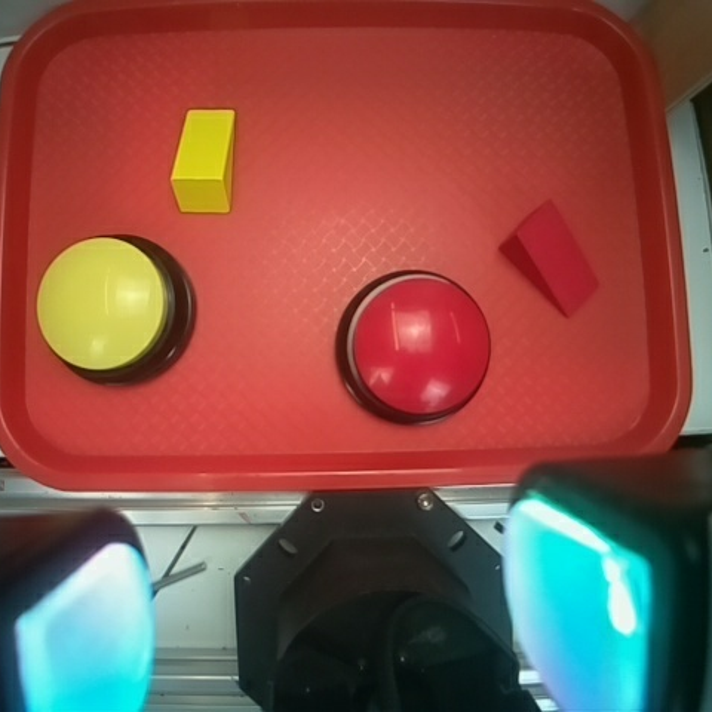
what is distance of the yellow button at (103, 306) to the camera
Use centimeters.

24.8 cm

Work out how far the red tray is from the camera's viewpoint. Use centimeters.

30.3 cm

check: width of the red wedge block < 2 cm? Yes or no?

no

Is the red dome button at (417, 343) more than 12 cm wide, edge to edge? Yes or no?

no

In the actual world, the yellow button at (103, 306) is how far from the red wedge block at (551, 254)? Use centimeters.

25.5 cm

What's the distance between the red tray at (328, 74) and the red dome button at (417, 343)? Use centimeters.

18.3 cm

